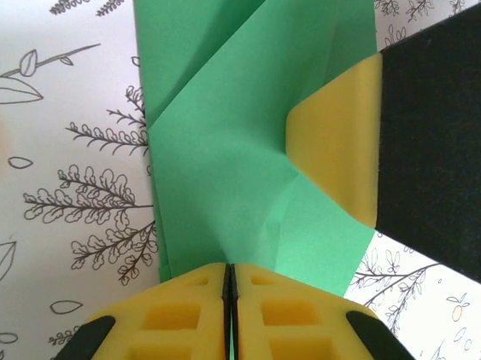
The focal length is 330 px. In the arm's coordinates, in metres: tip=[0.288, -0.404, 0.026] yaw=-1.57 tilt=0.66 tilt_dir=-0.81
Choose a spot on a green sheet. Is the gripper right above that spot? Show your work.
Green sheet: at (221, 129)
Going straight down, the gripper lands at: (217, 268)
Offset right in the picture ≈ 0.000 m
Offset up in the picture ≈ 0.042 m
Picture right, in the arm's axes = (cos(yaw), sin(yaw)) = (cos(-1.57), sin(-1.57)) = (0.001, -1.000)
Picture up, in the arm's axes = (-sin(yaw), cos(yaw)) = (1.000, 0.001)
Move = offset right * picture right + offset up * picture up = 0.000 * (0.001, -1.000) + 0.042 * (1.000, 0.001) = (0.042, 0.000) m
New position = tip + move = (0.288, -0.404) + (0.042, 0.000) = (0.330, -0.404) m
Distance to move = sqrt(0.042^2 + 0.000^2) = 0.042 m
Lined up (within 0.02 m)? 0.042 >= 0.02, so no
